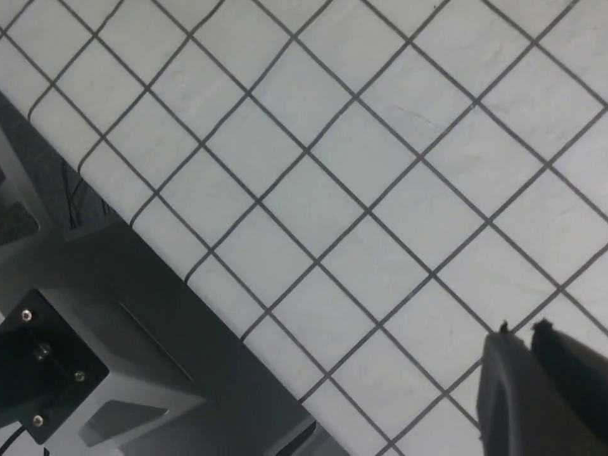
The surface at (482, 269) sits 12.0 inches from the camera.
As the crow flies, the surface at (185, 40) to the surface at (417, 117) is 5.7 inches.
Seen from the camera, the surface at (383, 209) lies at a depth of 12.5 inches.
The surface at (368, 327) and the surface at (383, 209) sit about 2.6 inches from each other.
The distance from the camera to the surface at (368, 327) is 12.5 inches.
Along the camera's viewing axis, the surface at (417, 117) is 12.4 inches out.
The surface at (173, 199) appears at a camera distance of 13.6 inches.
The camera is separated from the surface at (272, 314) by 13.0 inches.
